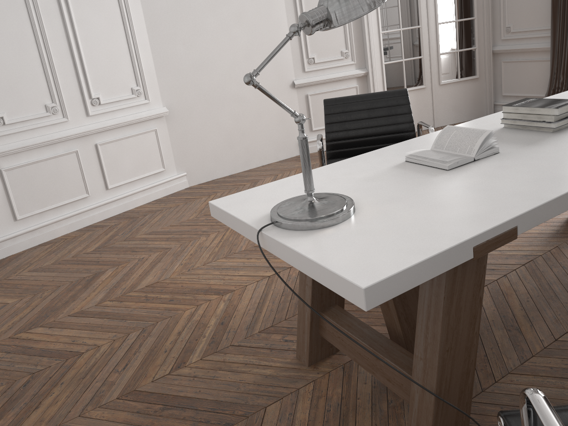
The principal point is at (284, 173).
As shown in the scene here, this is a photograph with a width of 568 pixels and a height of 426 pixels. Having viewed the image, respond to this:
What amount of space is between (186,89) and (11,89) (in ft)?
4.95

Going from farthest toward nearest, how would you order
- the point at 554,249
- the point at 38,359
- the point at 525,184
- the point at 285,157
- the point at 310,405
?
1. the point at 285,157
2. the point at 554,249
3. the point at 38,359
4. the point at 310,405
5. the point at 525,184

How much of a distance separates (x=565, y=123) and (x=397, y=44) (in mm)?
3555

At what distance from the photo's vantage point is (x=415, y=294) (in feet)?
5.85

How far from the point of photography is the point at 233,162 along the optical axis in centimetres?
505

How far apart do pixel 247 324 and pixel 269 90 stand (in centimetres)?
319

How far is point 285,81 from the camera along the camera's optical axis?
5.21 meters

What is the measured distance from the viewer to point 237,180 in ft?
15.8

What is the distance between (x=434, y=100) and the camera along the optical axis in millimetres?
5683

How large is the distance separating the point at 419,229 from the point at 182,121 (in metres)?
3.68

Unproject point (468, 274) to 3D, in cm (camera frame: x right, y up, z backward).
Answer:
(52, -29, -139)

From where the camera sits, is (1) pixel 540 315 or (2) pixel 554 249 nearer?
(1) pixel 540 315

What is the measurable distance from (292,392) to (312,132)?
12.5 ft

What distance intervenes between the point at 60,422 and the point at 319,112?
13.3 ft

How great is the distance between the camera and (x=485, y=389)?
1.75m

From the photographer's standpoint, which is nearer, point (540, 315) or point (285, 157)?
point (540, 315)

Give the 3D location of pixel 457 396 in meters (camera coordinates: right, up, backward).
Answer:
(0.52, -0.67, -1.46)

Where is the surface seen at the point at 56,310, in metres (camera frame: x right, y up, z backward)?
(-1.29, -0.78, -2.77)

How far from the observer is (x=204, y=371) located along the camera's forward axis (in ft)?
6.77

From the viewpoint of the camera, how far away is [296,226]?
56.8 inches

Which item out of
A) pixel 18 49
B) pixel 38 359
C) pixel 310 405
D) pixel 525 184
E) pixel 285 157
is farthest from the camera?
pixel 285 157

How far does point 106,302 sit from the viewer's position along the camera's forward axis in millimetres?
2784

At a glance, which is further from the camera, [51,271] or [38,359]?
[51,271]
